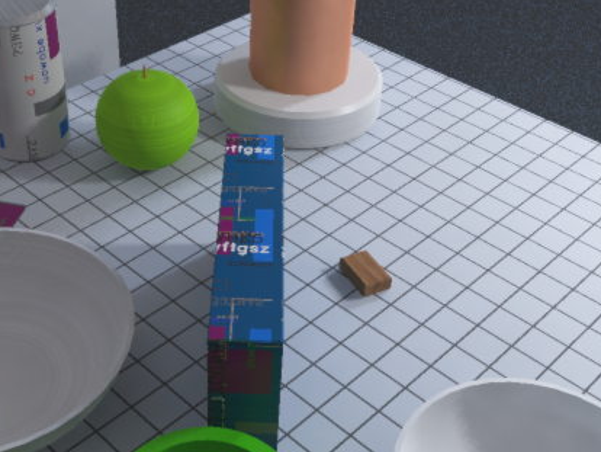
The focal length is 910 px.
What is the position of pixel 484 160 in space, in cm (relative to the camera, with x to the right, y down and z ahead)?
(14.6, -5.2, 73.2)

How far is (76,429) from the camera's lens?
50.0cm

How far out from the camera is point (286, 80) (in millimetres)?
722

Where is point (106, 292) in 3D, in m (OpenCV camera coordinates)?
(-0.115, 0.040, 0.534)

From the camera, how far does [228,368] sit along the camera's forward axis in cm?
44.6

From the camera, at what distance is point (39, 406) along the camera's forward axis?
506mm

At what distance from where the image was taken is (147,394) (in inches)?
20.58

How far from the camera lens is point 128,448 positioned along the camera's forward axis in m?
0.492

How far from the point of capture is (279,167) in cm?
54.9

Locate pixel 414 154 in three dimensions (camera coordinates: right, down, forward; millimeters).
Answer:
(91, -57, 734)

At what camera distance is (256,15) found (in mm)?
709

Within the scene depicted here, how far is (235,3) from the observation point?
2.355m
